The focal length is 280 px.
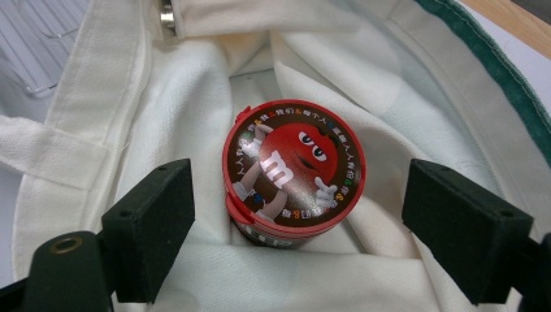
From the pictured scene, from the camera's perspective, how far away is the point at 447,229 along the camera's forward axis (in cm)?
7.7

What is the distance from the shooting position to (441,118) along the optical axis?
15.9 centimetres

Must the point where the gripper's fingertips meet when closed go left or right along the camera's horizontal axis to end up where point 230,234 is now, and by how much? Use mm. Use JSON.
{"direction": "left", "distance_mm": 33}

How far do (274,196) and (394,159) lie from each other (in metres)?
0.081

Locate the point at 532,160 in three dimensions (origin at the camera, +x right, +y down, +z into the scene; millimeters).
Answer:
(119, 2, 130)

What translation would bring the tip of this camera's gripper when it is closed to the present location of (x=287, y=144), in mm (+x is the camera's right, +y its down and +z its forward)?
(-3, -11, 12)

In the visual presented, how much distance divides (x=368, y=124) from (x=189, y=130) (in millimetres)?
100

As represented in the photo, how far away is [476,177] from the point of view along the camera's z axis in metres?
0.152

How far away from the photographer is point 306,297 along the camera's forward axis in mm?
142

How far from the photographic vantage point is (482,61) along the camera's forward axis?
0.438ft

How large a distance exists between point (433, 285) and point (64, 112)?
0.658 ft

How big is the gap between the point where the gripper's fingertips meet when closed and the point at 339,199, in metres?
0.023

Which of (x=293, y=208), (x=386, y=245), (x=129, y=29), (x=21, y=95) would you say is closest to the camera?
(x=293, y=208)

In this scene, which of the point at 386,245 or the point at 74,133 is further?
the point at 386,245

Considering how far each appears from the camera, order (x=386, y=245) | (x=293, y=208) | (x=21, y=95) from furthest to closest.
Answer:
(x=21, y=95) → (x=386, y=245) → (x=293, y=208)

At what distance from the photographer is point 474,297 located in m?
0.069

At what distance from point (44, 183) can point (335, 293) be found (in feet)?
0.487

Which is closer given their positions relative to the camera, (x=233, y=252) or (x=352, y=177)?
(x=352, y=177)

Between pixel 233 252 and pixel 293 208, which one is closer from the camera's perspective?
pixel 293 208

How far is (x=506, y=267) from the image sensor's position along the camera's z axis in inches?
2.55

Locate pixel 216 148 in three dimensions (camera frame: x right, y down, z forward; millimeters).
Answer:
(-35, -4, 168)

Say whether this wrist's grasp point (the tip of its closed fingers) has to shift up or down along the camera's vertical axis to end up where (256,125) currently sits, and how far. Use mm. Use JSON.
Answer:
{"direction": "up", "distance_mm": 20}

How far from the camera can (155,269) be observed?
7.0cm

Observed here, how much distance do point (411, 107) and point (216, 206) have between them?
0.124 m

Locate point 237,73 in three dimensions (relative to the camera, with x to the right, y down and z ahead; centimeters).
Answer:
(-2.9, -6.4, 21.9)

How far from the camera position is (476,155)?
0.152m
